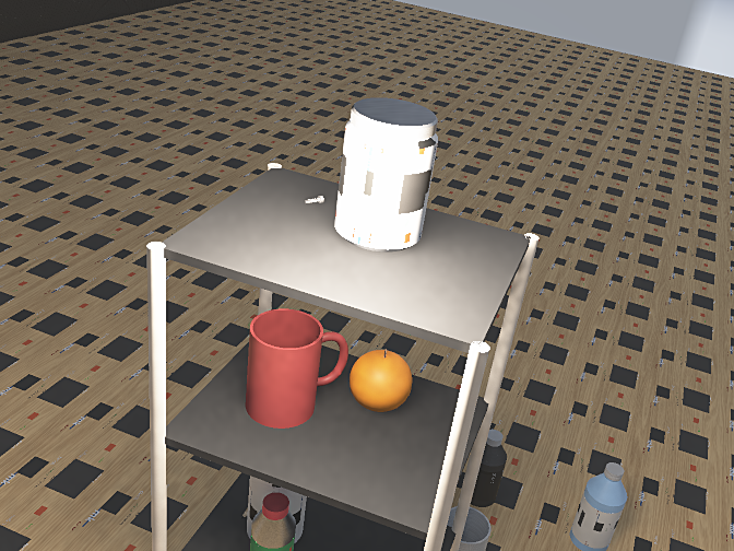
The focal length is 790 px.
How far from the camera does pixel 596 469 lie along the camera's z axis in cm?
152.6

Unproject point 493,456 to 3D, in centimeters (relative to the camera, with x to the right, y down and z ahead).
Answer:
(21.9, 31.4, 135.7)

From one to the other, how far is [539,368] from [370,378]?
102.4 centimetres

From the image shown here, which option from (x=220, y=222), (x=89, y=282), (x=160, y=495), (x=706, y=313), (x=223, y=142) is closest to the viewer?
(x=220, y=222)

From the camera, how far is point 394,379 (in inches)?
33.93

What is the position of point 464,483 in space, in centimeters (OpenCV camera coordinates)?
(12.6, 26.7, 100.3)

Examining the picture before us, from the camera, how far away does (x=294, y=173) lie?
89.7 centimetres

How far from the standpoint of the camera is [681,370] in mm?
1866

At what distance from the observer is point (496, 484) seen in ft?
4.546

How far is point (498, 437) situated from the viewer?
4.450 feet

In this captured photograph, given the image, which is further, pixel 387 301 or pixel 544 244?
pixel 544 244

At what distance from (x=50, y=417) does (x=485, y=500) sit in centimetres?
81.0

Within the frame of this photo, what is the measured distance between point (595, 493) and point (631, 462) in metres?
0.303

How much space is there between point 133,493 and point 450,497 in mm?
804

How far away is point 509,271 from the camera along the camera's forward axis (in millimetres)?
756

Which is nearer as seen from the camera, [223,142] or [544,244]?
[544,244]

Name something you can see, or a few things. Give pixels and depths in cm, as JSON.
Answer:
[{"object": "bottle", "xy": [273, 525], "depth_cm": 89.8}, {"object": "jar", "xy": [386, 174], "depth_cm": 71.2}, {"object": "mug", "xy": [287, 371], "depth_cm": 81.7}]

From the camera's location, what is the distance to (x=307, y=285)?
68.7 cm
